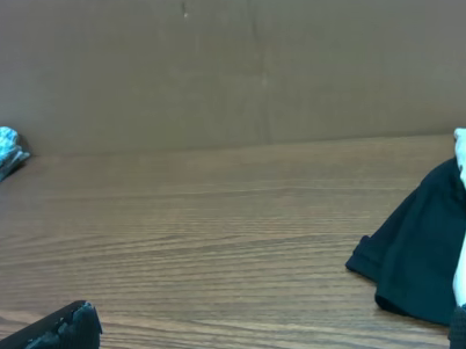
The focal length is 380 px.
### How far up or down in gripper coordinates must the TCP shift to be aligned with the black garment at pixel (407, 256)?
127 millimetres down.

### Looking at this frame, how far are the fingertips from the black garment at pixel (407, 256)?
Around 272 millimetres.

